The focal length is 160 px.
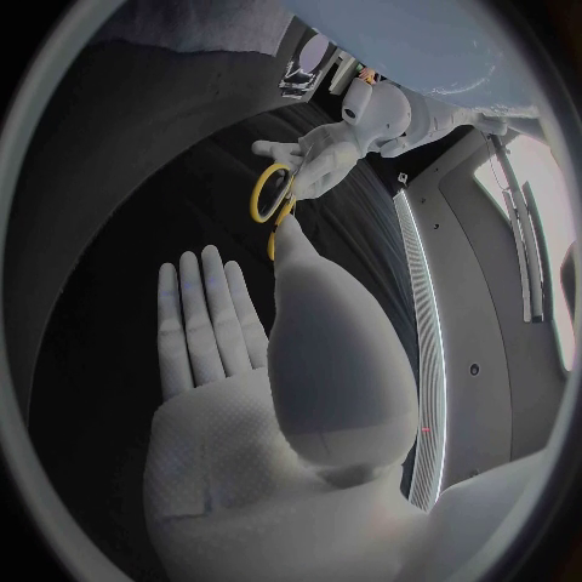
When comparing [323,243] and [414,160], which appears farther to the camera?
[414,160]

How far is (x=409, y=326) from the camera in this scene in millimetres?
1171

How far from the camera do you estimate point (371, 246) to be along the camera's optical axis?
1093mm

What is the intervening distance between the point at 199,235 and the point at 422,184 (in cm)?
277.4

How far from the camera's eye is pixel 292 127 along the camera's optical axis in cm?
98.5

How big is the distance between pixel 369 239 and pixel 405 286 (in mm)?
662

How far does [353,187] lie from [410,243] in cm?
110.1

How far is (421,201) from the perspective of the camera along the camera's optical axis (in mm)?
1650

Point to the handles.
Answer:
[270, 193]

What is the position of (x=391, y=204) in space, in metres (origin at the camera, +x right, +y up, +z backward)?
(1.513, 0.994, -1.943)

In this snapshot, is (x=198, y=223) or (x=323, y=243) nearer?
(x=198, y=223)

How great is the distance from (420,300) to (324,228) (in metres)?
1.33

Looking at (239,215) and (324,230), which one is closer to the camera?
(239,215)

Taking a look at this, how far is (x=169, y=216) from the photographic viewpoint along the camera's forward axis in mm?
417

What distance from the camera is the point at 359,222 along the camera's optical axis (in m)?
1.09

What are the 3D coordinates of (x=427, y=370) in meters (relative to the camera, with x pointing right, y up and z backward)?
(1.178, -0.536, -0.993)

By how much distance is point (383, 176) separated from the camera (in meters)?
2.06

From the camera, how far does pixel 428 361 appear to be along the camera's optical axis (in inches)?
40.07
